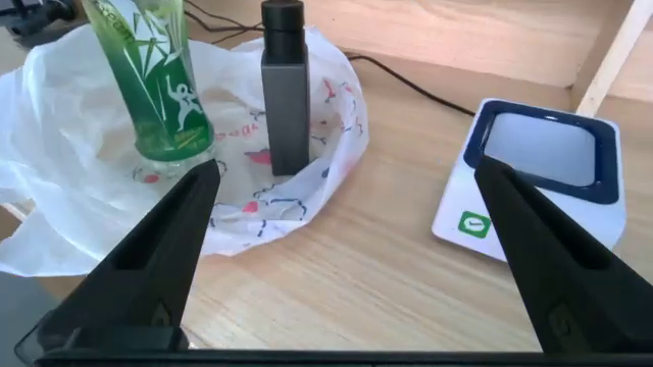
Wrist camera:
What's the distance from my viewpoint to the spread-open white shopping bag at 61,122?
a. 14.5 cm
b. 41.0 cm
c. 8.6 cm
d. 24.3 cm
d. 24.3 cm

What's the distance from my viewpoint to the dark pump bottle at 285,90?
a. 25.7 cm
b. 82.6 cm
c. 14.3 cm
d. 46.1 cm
a. 25.7 cm

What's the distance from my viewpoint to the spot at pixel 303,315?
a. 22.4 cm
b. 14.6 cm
a. 22.4 cm

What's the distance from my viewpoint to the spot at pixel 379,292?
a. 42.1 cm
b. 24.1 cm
b. 24.1 cm

